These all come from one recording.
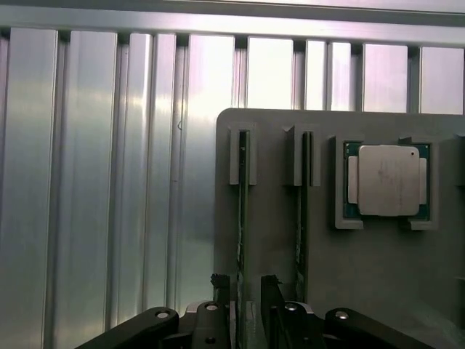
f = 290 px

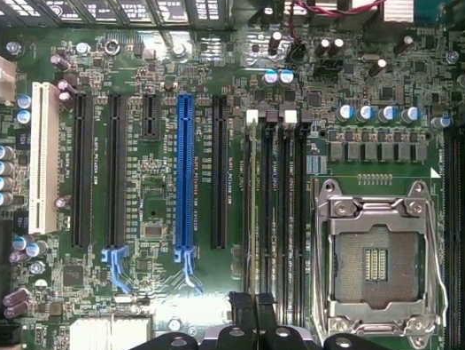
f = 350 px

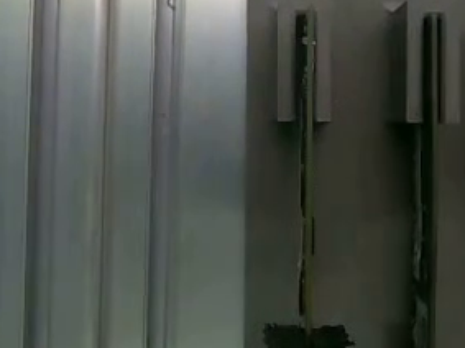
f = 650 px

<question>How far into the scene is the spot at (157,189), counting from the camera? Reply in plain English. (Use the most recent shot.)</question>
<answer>Along the camera's viewing axis, the spot at (157,189) is 8.4 in out.</answer>
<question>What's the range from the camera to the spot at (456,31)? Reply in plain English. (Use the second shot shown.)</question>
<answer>The spot at (456,31) is at a depth of 8.6 in.</answer>
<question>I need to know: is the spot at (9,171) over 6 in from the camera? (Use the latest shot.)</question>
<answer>yep</answer>
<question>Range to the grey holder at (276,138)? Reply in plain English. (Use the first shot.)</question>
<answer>From where the picture was taken, the grey holder at (276,138) is about 7.3 in away.</answer>
